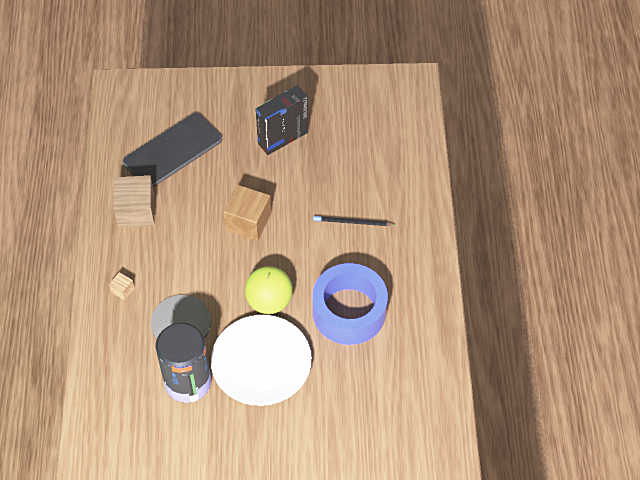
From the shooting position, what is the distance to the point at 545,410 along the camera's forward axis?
237.2 cm

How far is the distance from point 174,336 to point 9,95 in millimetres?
1356

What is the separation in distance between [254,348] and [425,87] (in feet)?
1.813

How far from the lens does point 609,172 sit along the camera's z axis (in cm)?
267.3

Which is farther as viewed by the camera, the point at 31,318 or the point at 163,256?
the point at 31,318

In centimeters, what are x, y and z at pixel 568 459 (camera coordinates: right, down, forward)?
(47.6, 42.1, 231.8)

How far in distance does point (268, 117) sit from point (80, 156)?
0.960 m

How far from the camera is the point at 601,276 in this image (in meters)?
2.532

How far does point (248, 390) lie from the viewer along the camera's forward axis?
1.699 metres

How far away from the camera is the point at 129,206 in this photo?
1804 mm

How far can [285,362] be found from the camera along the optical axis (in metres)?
1.725

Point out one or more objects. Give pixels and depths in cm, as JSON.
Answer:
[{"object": "phone", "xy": [173, 149], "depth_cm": 191.7}, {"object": "pencil", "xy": [352, 221], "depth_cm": 184.8}]

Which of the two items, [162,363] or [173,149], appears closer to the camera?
[162,363]

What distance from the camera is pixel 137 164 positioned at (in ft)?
6.238

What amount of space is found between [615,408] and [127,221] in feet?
3.563

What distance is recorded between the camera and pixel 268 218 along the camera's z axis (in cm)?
185.5

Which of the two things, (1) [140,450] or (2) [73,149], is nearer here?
(1) [140,450]

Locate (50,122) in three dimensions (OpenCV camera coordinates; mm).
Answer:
(-610, -266, 2739)
